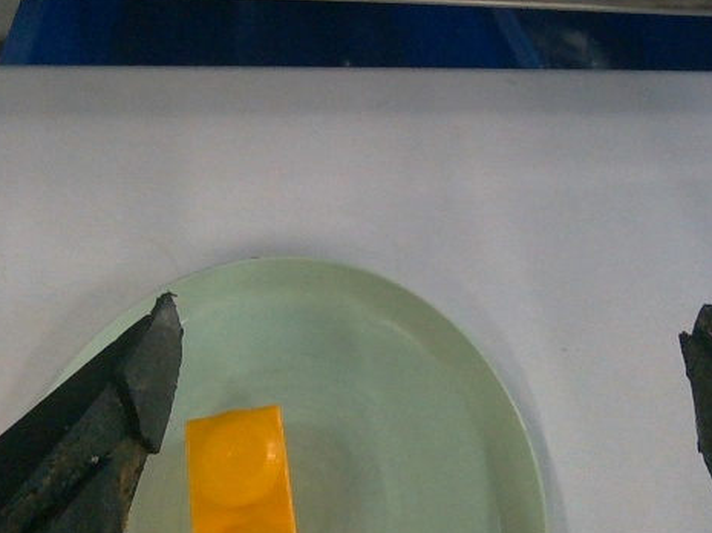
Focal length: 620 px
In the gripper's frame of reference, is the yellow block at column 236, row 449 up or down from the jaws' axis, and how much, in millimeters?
77 millimetres down.
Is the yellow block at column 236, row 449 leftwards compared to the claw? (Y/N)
Y.
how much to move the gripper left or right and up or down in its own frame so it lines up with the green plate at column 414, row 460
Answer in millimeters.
7 millimetres right, 135 millimetres down.
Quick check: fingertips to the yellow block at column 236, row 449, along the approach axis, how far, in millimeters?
38 millimetres.
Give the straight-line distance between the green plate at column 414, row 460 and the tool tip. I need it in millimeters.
155 millimetres.
